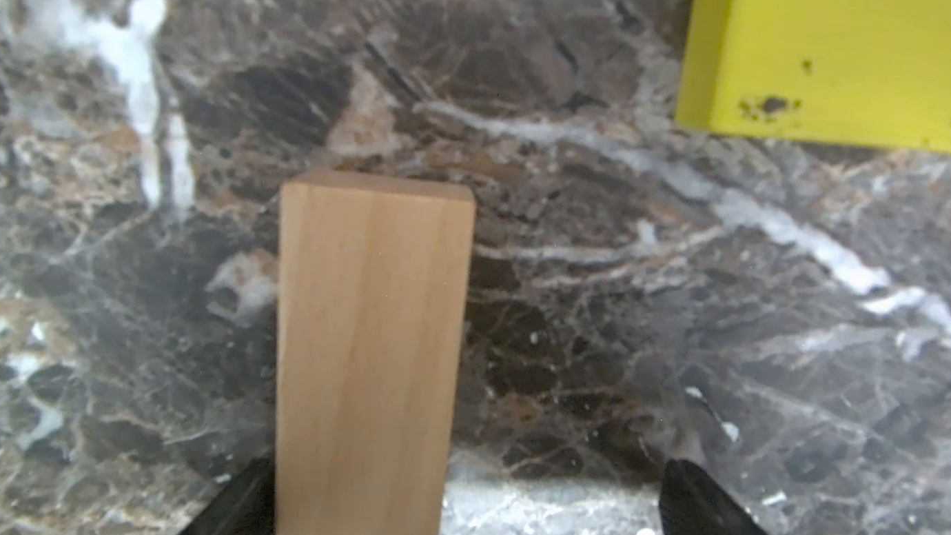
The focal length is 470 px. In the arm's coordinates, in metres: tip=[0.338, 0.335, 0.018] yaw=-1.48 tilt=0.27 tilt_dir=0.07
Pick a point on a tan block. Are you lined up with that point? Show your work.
Tan block: at (368, 383)
Where the gripper would land: (471, 474)
Error right in the picture: about -0.018 m
Error up in the picture: about 0.028 m
Picture right, in the arm's axes = (cos(yaw), sin(yaw)) = (cos(-1.48), sin(-1.48)) = (0.091, -0.996)
Picture up, in the arm's axes = (-sin(yaw), cos(yaw)) = (0.996, 0.091)
Move = error right * picture right + error up * picture up = -0.018 * (0.091, -0.996) + 0.028 * (0.996, 0.091) = (0.026, 0.020) m
Target = tip + move = (0.338, 0.335) + (0.026, 0.020) = (0.364, 0.355) m
Distance to move = sqrt(0.026^2 + 0.020^2) = 0.033 m
Lined up (within 0.02 m)? 0.033 >= 0.02, so no
